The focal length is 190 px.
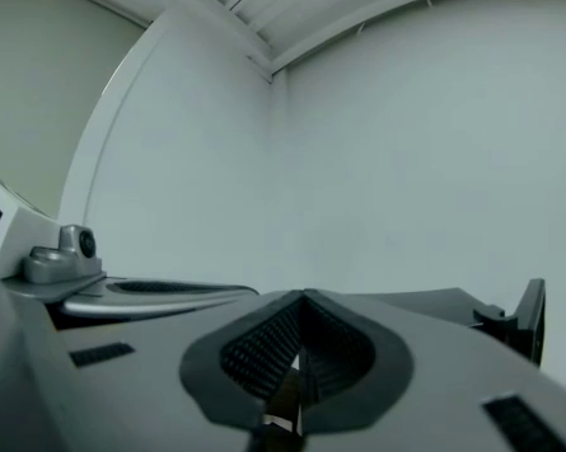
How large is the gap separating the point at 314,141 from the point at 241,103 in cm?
57.3

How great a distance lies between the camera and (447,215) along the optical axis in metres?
0.63

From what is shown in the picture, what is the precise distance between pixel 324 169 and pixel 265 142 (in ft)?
1.68

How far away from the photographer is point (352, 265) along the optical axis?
2.931ft

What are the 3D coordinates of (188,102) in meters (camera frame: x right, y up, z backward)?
(-0.530, 0.644, -0.863)

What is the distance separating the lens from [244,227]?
112.1 cm

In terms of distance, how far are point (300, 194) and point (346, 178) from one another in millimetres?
299

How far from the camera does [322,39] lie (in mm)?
1008

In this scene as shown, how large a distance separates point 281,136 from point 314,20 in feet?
3.31

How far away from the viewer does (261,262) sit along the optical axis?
3.910 feet

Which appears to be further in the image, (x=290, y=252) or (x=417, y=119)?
(x=290, y=252)

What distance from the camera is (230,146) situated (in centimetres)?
106.7

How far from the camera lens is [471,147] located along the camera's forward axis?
21.59 inches

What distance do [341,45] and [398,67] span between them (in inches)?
23.09

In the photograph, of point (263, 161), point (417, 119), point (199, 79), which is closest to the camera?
point (417, 119)

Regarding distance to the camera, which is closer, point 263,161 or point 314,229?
point 314,229

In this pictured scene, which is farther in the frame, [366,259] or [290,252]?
[290,252]

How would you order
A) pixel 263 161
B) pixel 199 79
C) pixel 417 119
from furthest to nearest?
pixel 263 161 → pixel 199 79 → pixel 417 119

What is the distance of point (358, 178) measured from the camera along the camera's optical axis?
0.91 meters

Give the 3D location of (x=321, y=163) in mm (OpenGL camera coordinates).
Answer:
(220, 363, -1057)

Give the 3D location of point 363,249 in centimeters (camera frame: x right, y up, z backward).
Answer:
(37.3, -11.9, -86.6)

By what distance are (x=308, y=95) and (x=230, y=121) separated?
0.60 meters

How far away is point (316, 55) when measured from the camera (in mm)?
1165
